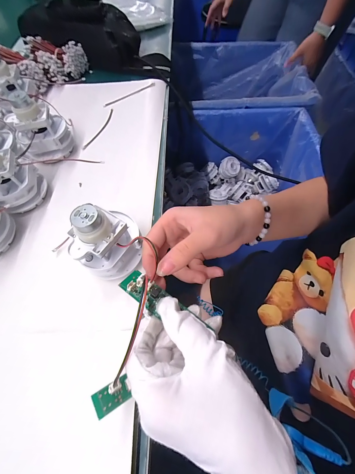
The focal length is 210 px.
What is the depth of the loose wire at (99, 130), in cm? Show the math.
Opposite edges: (113, 110), (83, 150)
Actual span ~ 8.7 cm
Span in the image = sqrt((113 - 83)**2 + (150 - 110)**2) = 50 px
Depth = focal length * actual span / span in the image = 210 * 8.7 / 50 = 36.5 cm
